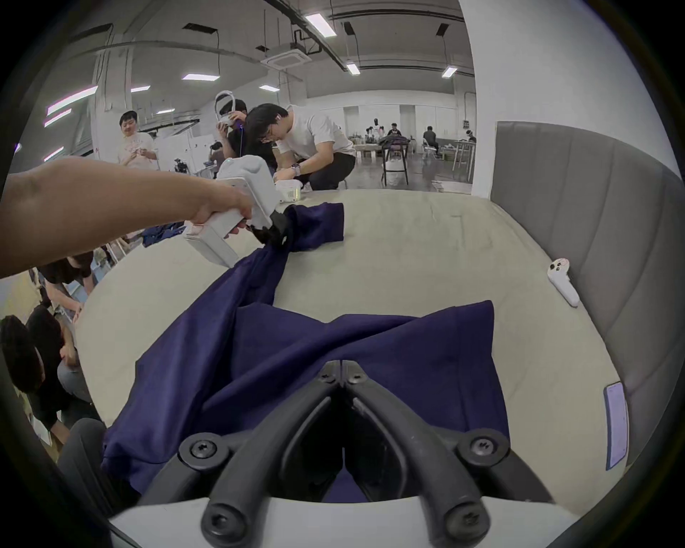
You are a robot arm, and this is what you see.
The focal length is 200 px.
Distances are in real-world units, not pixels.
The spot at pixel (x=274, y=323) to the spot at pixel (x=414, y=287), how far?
Straight line: 24.1 cm.

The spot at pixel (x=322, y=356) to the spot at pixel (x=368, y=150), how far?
Straight line: 773.1 cm.

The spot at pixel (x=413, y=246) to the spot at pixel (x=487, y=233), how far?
Straight line: 26.4 cm.

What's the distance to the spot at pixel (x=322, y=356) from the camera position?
That's 21.8 cm.

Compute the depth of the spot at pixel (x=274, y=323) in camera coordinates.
The camera is 26.1 cm from the spot at pixel (x=274, y=323).

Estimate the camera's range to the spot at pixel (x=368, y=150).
Approximately 638.0 cm.

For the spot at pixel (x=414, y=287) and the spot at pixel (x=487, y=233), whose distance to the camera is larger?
It's the spot at pixel (x=487, y=233).

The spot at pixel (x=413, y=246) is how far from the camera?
Approximately 45.3 cm.

